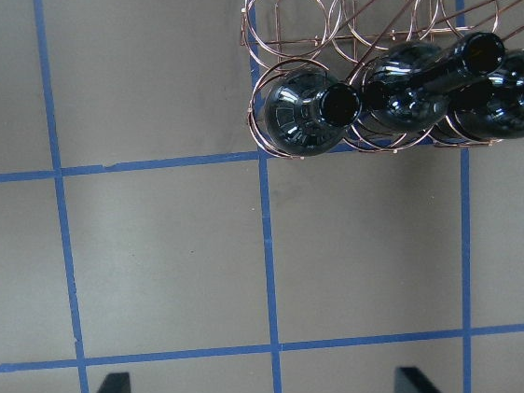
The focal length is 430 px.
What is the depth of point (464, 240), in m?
0.516
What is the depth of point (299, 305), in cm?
52.9
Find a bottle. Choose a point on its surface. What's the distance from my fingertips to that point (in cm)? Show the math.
Where the fingertips would meet: pixel (260, 378), depth ~ 16.0 cm
Bottle: pixel (310, 111), depth ~ 28.0 cm
Ahead = object depth - fingertip depth = 28.0 - 16.0 = 12.0 cm
Right of the fingertips ~ 4.0 cm
Down from the fingertips ~ -12.8 cm
Total distance = sqrt(ahead**2 + right**2 + down**2) = sqrt(12.0**2 + 4.0**2 + (-12.8)**2) = 18.0 cm
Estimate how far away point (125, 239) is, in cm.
52.2
